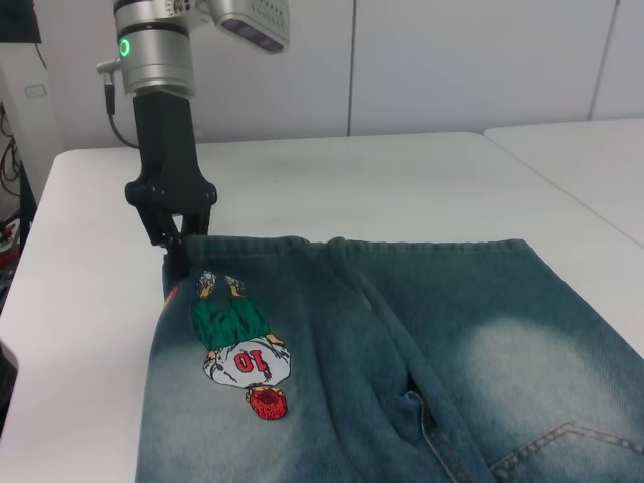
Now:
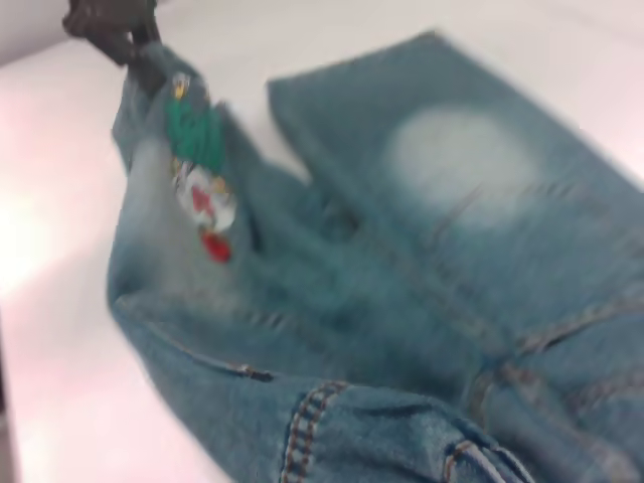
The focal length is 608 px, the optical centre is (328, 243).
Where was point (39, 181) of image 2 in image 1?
[114, 261]
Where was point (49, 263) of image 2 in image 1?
[87, 351]
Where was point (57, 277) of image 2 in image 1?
[88, 370]
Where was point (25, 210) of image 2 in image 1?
[88, 286]
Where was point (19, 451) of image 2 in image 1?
out of view
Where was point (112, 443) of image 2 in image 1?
out of view
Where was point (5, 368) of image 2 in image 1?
out of view
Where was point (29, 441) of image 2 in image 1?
out of view
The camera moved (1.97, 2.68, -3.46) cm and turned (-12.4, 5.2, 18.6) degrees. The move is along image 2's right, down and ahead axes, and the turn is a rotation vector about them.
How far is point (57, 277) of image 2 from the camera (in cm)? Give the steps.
Match in image 1: (88, 370)
Lens distortion: small
Corrected for the turn = (88, 370) rotated by (12.4, -5.2, -18.6) degrees = (65, 319)
Shift in y = 319 - 277 = 42 px
Pixels from centre = 319 - 243 = 76 px
Depth = (focal length · move down - pixels from centre · move ahead) / shift = (608 · 2.68 - 76 · (-3.46)) / 42 = (1629.44 - (-262.96)) / 42 = 1892.4 / 42 = 45.1 cm
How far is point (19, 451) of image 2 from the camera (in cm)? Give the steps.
Match in image 1: out of view, so can't triangulate
Estimated depth ≈ 34.8 cm
